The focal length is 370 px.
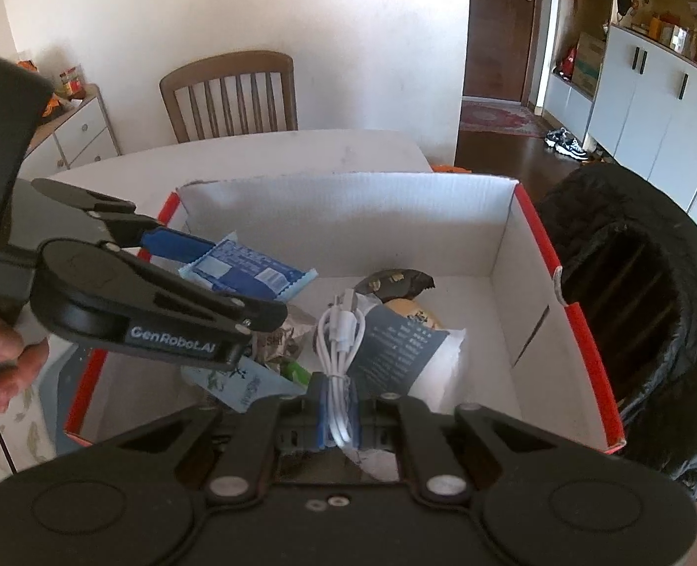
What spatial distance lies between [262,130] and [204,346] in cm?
118.1

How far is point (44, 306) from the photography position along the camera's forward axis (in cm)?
8.3

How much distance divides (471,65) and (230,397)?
2.956m

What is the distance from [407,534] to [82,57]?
148.7 centimetres

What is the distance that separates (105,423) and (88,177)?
1.874 ft

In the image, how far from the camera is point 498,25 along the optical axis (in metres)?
2.090

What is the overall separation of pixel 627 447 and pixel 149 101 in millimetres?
1529

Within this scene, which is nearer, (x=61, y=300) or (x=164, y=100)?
(x=61, y=300)

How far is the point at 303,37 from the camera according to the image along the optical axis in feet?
3.102

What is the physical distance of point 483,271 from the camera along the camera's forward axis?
1.068ft

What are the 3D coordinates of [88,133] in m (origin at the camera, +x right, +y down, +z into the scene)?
(-0.879, -0.519, 0.945)

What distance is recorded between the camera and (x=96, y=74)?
35.95 inches

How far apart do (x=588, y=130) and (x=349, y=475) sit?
2540 millimetres

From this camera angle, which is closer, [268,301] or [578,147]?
[268,301]

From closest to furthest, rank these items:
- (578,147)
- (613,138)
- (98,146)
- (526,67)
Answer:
(98,146) < (613,138) < (578,147) < (526,67)

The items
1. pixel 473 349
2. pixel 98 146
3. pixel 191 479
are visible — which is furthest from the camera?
pixel 98 146

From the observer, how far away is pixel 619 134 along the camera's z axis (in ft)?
5.151

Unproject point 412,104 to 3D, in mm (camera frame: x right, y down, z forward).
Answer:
(216, -604, 1129)

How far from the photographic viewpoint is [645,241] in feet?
1.186

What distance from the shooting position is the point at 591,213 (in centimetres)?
46.8

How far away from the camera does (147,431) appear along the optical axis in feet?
0.230

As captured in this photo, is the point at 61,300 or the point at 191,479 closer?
the point at 191,479

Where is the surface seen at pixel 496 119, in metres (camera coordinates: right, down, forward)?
(1.067, -1.185, 2.321)
